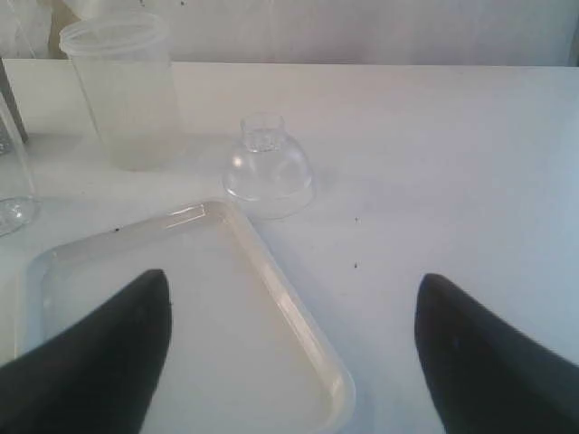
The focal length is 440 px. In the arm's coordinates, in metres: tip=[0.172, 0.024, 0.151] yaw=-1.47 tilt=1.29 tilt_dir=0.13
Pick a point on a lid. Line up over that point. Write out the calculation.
Lid: pixel (269, 166)
Where the gripper would land: below the picture
Gap right in the picture ≈ -0.028 m
Gap up in the picture ≈ 0.254 m
Picture right, in the arm's axes = (cos(yaw), sin(yaw)) = (cos(-1.47), sin(-1.47)) = (0.101, -0.995)
Picture up, in the arm's axes = (-sin(yaw), cos(yaw)) = (0.995, 0.101)
Move = gap right * picture right + gap up * picture up = -0.028 * (0.101, -0.995) + 0.254 * (0.995, 0.101) = (0.250, 0.054) m
Goal = tip + move = (0.172, 0.024) + (0.250, 0.054) = (0.422, 0.078) m
Distance to move = sqrt(0.250^2 + 0.054^2) = 0.256 m
Lined up to begin with (within 0.02 m)? 0.256 >= 0.02, so no
